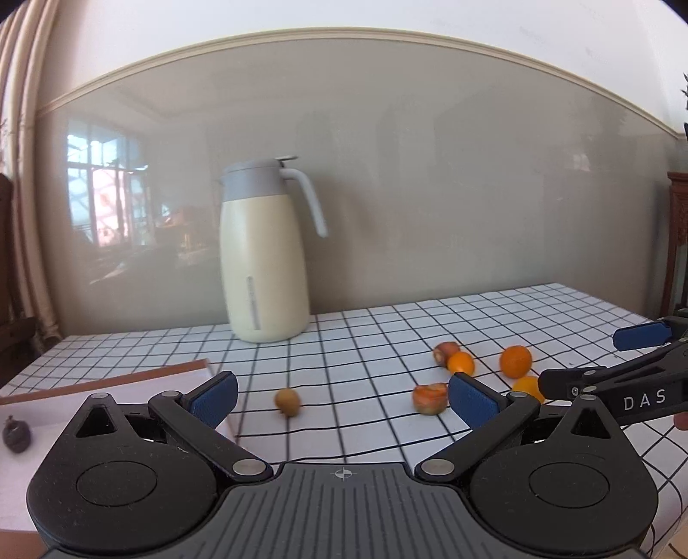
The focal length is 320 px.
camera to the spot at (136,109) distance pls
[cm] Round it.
47 centimeters

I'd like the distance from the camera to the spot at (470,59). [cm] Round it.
53 centimeters

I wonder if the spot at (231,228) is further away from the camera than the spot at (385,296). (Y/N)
N

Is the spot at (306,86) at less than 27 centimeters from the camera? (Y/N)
N

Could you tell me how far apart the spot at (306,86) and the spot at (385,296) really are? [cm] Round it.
45 centimeters

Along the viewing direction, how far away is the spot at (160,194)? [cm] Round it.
53 centimeters

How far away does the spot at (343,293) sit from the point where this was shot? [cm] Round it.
62 centimeters

